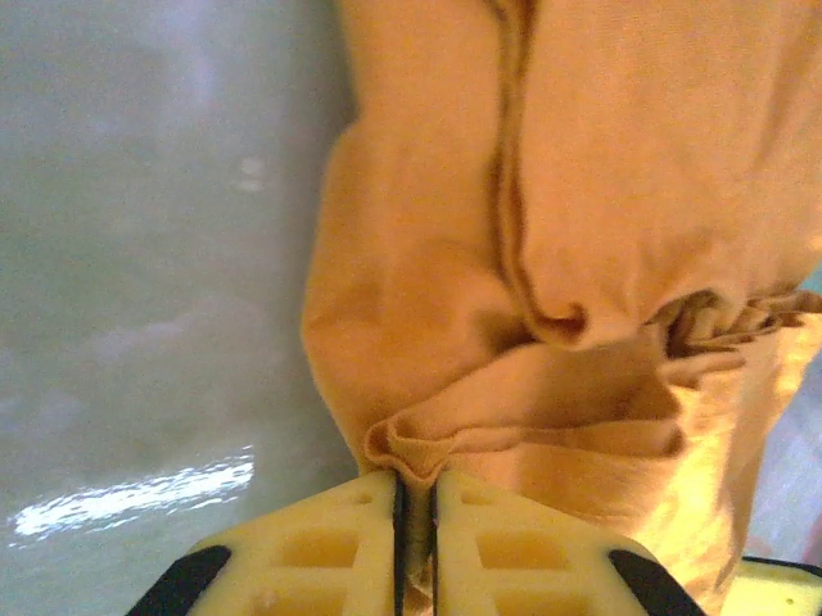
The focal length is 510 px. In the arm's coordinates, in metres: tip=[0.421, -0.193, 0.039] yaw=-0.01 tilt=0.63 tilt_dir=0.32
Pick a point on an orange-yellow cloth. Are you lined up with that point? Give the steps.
Orange-yellow cloth: pixel (569, 234)
Spot straight below the gripper: (411, 460)
Offset right in the picture ≈ 0.054 m
Offset up in the picture ≈ 0.037 m
Picture right, in the arm's axes = (cos(yaw), sin(yaw)) = (cos(-0.01), sin(-0.01)) = (1.000, -0.010)
Picture up, in the arm's axes = (-sin(yaw), cos(yaw)) = (0.010, 1.000)
Move = offset right · picture right + offset up · picture up = 0.054 · (1.000, -0.010) + 0.037 · (0.010, 1.000) = (0.054, 0.036) m
New position = tip + move = (0.421, -0.193) + (0.054, 0.036) = (0.475, -0.157) m
Length of the move = √(0.054² + 0.036²) = 0.065 m
Lined up (within 0.02 m)? 0.065 ≥ 0.02, so no
